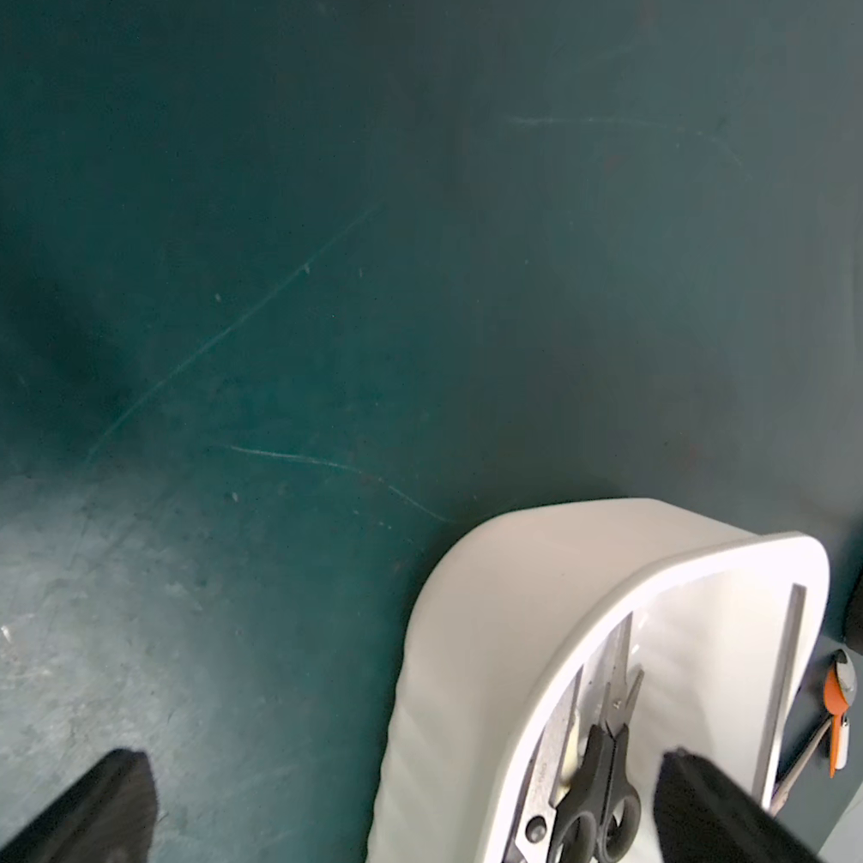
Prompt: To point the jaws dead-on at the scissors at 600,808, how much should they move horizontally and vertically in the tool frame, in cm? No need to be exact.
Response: right 8 centimeters / down 15 centimeters

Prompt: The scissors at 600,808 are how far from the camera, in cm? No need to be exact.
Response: approximately 25 centimeters

